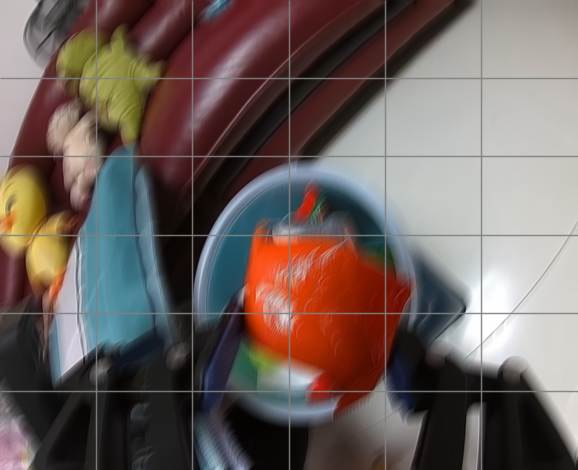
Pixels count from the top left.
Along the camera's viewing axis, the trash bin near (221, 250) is 12.3 inches out.
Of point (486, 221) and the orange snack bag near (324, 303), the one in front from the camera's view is the orange snack bag near (324, 303).
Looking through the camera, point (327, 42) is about 18.5 inches away.
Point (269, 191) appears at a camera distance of 11.2 inches.
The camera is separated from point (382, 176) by 26.3 inches.
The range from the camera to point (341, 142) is 30.2 inches.
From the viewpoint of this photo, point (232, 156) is 23.2 inches away.
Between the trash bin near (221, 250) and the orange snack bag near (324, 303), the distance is 9.4 inches.
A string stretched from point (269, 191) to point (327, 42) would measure 16.3 inches.
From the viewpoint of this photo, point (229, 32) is 19.3 inches away.
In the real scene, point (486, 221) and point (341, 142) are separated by 18.2 inches, point to point.
